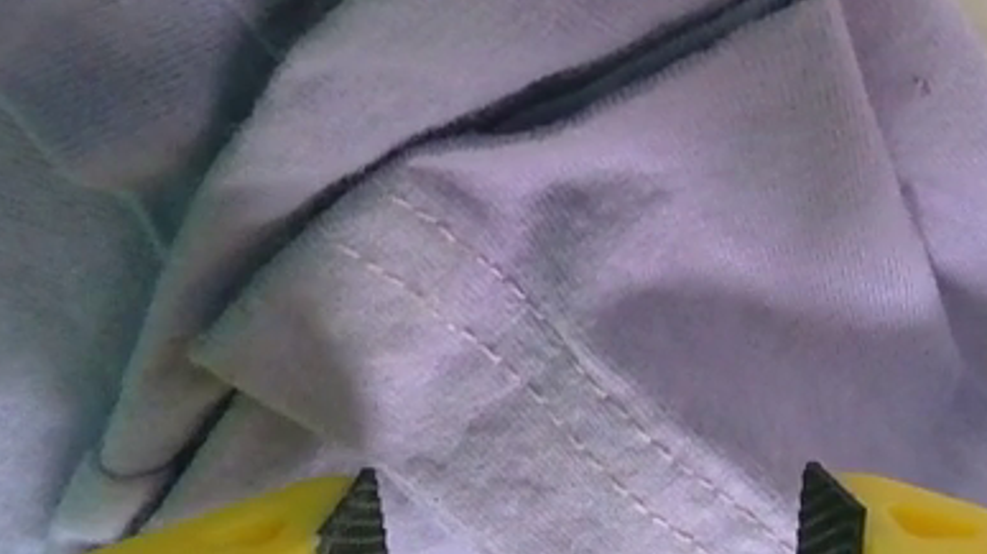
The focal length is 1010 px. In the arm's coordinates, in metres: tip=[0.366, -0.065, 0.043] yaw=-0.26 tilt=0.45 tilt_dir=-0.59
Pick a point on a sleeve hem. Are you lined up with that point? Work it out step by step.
Sleeve hem: at (521, 356)
Going straight down, the gripper lands at: (559, 467)
Error right in the image ≈ -0.001 m
Error up in the image ≈ 0.013 m
Image right, in the arm's axes = (cos(yaw), sin(yaw)) = (cos(-0.26), sin(-0.26)) = (0.966, -0.257)
Image up, in the arm's axes = (-sin(yaw), cos(yaw)) = (0.257, 0.966)
Move = error right × image right + error up × image up = -0.001 × (0.966, -0.257) + 0.013 × (0.257, 0.966) = (0.002, 0.013) m
Target = tip + move = (0.366, -0.065) + (0.002, 0.013) = (0.368, -0.052) m
Distance to move = √(0.002² + 0.013²) = 0.013 m
Lined up (within 0.02 m)? 0.013 < 0.02, so yes
